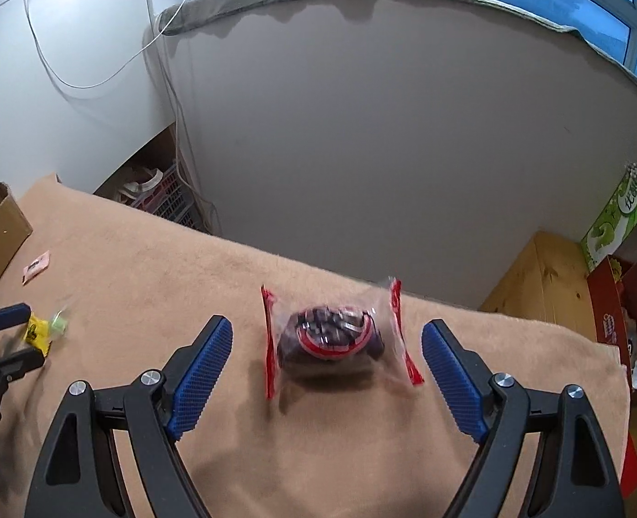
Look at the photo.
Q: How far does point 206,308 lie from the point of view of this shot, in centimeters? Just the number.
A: 15.6
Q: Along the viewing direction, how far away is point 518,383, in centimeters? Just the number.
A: 6.4
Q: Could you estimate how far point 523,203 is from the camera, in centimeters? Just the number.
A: 47.8
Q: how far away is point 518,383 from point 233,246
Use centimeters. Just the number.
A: 17.5
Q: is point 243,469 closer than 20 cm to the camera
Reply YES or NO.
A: YES
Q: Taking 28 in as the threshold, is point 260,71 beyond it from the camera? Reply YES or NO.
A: NO
